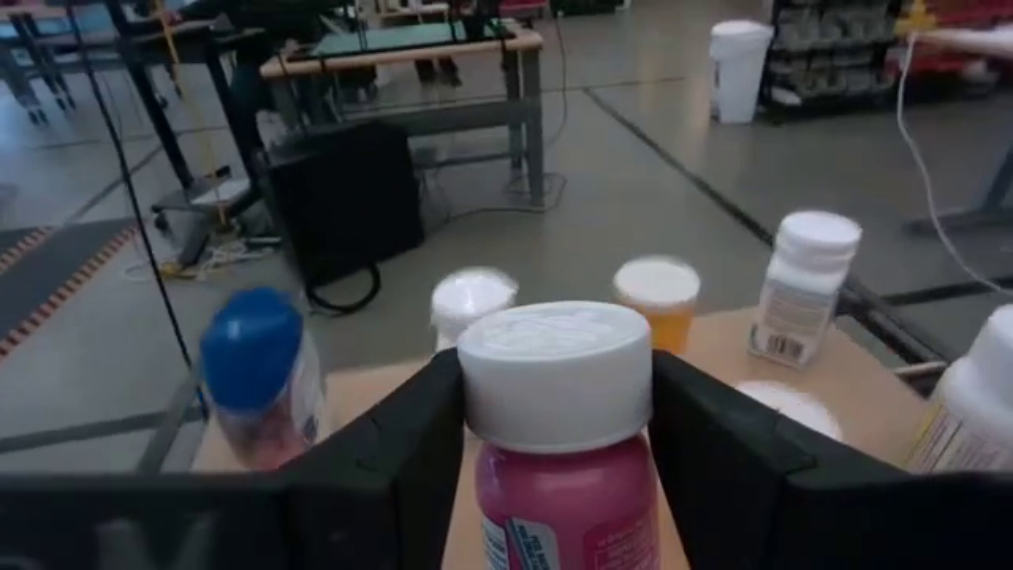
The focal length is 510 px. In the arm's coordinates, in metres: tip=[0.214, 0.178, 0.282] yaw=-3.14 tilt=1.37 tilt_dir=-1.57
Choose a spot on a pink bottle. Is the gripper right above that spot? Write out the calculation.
Pink bottle: at (565, 477)
Going straight down, the gripper lands at: (557, 379)
Offset right in the picture ≈ -0.001 m
Offset up in the picture ≈ -0.027 m
Picture right, in the arm's axes = (cos(yaw), sin(yaw)) = (cos(-3.14), sin(-3.14)) = (-1.000, -0.002)
Picture up, in the arm's axes = (-sin(yaw), cos(yaw)) = (0.002, -1.000)
Move = offset right × picture right + offset up × picture up = -0.001 × (-1.000, -0.002) + (-0.027) × (0.002, -1.000) = (0.001, 0.027) m
Goal = tip + move = (0.214, 0.178) + (0.001, 0.027) = (0.215, 0.205) m
Distance to move = √(0.001² + 0.027²) = 0.027 m
Lined up (within 0.02 m)? 0.027 ≥ 0.02, so no
